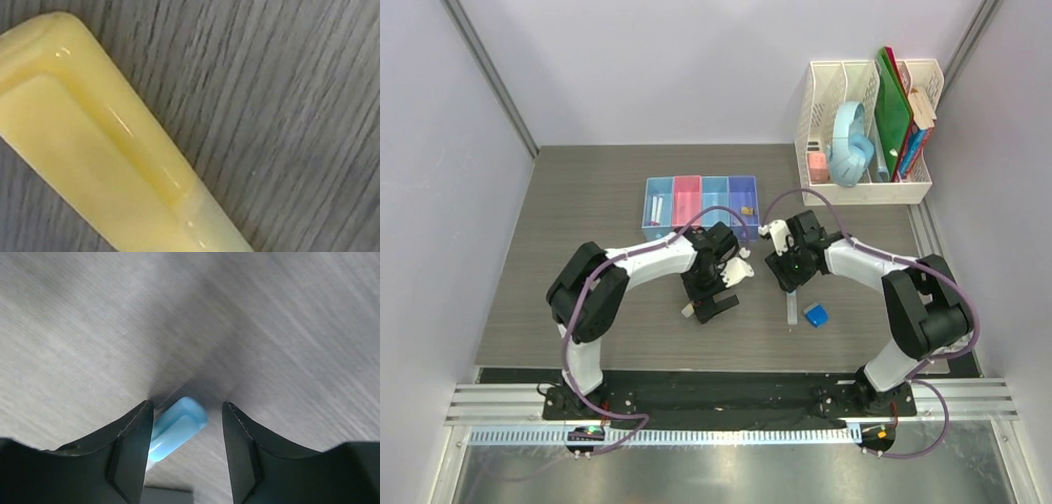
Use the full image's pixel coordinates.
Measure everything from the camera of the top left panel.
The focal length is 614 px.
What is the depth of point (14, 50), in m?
0.098
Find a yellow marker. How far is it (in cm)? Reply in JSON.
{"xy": [148, 204], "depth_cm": 11.5}
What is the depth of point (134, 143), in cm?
10.9
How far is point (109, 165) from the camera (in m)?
0.108
